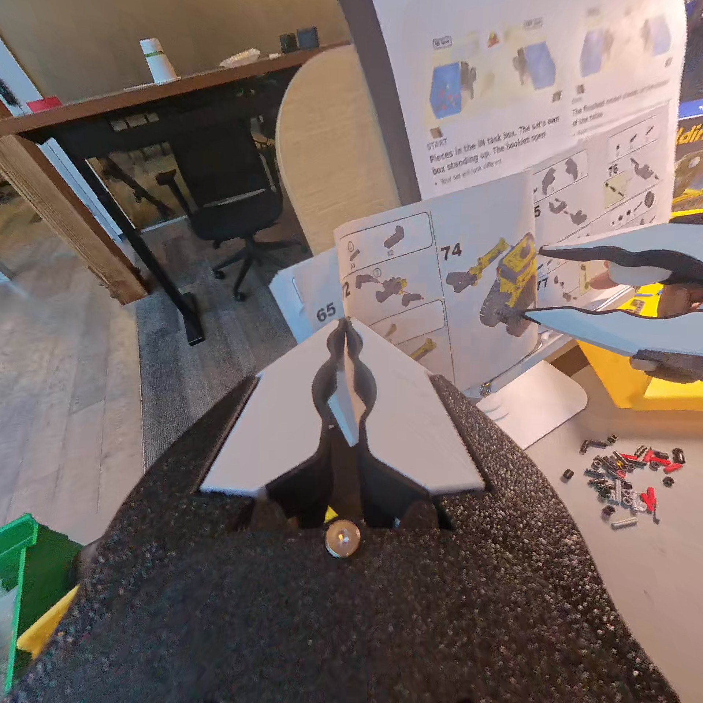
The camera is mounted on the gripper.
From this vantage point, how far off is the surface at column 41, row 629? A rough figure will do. 22 cm
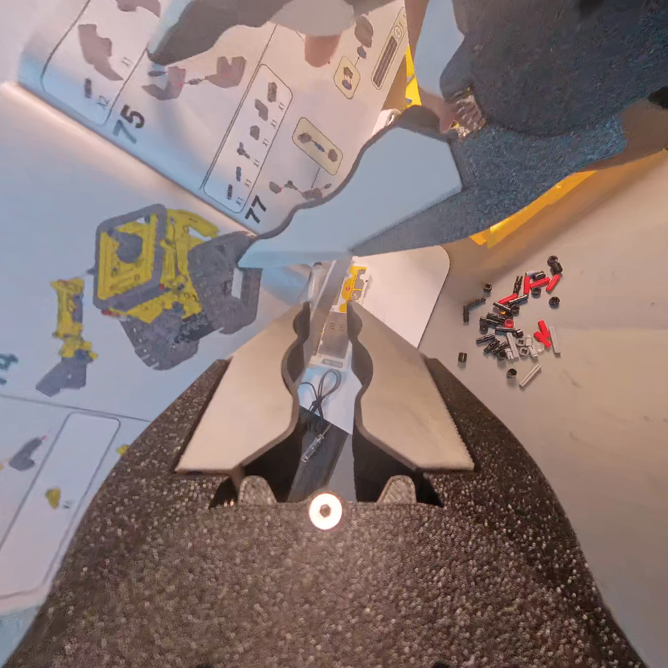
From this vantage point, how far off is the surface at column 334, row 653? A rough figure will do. 4 cm
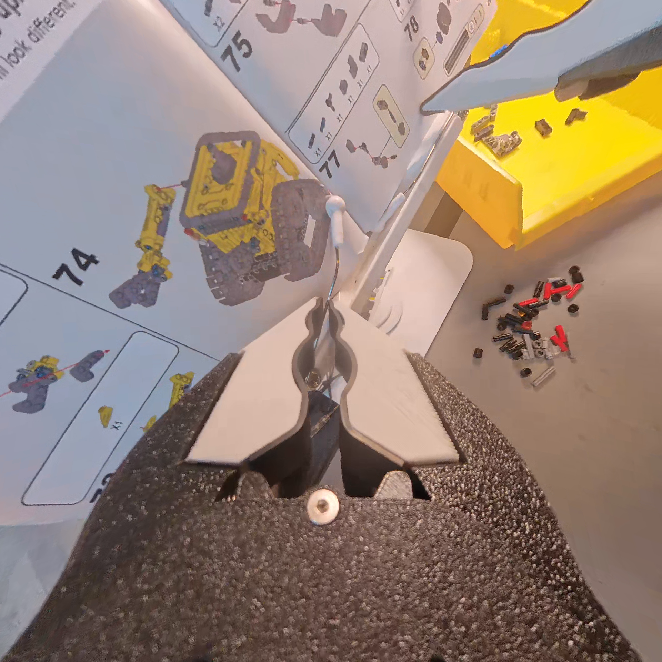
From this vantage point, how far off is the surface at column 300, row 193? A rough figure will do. 13 cm
